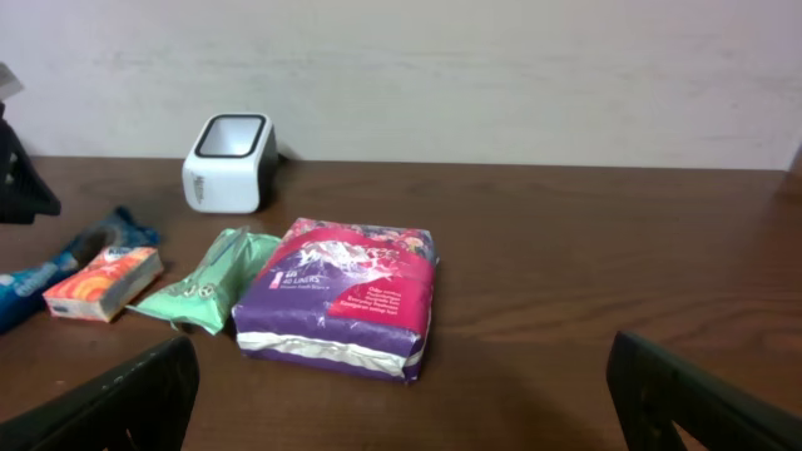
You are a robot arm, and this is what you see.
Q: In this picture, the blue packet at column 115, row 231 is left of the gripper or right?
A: Left.
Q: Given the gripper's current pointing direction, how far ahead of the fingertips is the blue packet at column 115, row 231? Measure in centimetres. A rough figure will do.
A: About 27cm.
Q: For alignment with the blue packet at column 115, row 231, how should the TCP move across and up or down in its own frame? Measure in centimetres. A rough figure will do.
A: Left 27cm; down 9cm.
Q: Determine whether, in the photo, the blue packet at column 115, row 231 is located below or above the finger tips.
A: Above.
